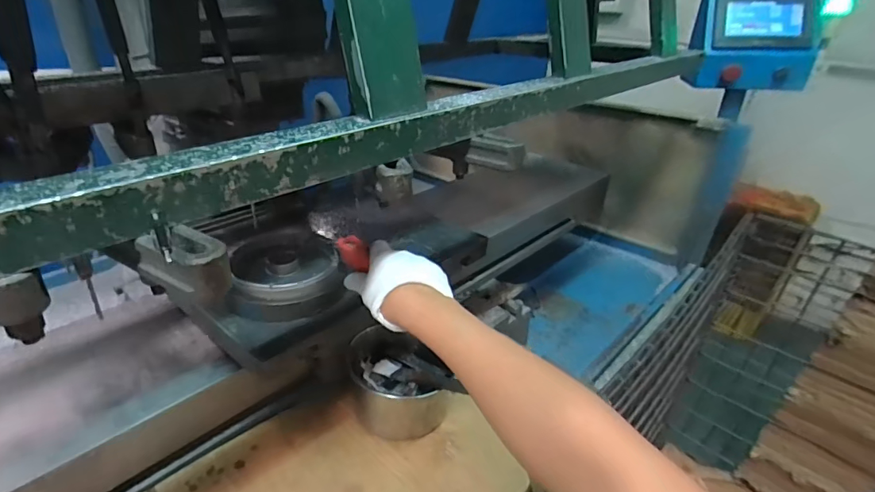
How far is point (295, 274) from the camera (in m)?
0.59
